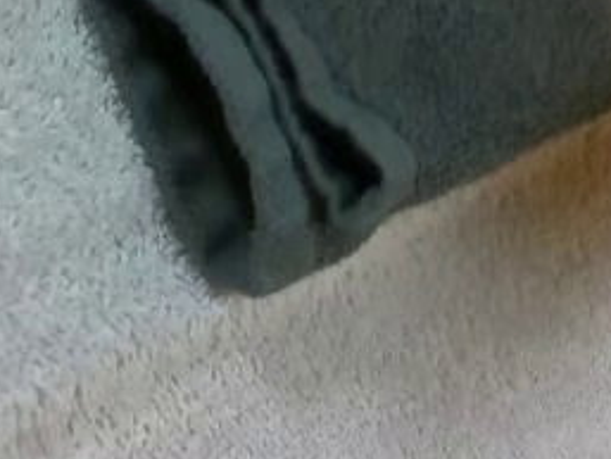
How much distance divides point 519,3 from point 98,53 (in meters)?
0.11

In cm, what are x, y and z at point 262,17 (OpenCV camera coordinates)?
(-0.8, -4.2, 28.3)

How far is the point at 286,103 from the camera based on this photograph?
0.918 feet

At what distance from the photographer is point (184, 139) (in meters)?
0.29

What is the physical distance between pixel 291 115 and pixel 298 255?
0.092 feet

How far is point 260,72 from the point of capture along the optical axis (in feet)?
0.92

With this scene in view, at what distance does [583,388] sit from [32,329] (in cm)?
17.1

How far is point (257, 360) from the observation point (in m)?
0.30

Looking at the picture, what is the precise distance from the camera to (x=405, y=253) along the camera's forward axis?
337 mm

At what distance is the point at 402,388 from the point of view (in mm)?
331

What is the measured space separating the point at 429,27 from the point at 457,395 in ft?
0.29

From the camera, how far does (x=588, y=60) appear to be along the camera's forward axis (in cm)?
35.7

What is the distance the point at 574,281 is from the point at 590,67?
0.196 feet

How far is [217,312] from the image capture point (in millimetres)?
295

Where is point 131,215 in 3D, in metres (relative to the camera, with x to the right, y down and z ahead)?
(-0.034, -0.003, 0.282)

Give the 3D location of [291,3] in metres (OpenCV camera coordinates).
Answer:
(-0.003, -0.046, 0.293)

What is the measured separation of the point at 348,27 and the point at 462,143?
0.04 m

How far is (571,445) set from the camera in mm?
375
